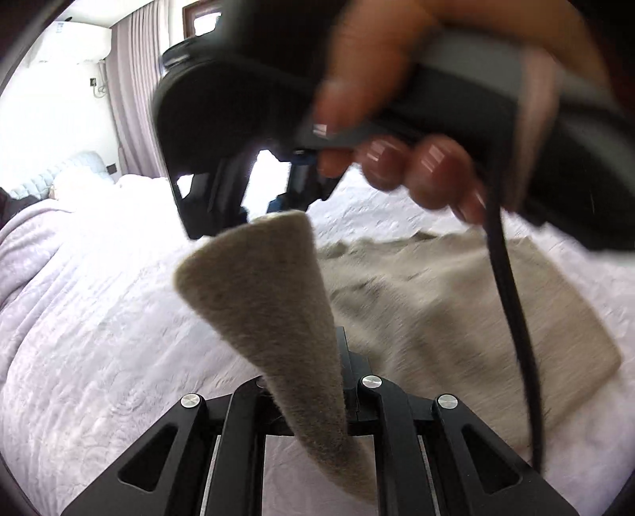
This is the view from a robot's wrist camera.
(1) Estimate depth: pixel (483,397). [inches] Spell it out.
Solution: Five inches
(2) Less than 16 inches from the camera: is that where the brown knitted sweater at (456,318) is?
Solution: Yes
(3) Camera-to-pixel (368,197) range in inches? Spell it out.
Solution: Seventeen inches
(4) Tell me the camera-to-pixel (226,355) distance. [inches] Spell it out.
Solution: Eight inches
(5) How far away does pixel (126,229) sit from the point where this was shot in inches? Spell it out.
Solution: Twenty-six inches
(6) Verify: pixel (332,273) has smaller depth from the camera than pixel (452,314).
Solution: No
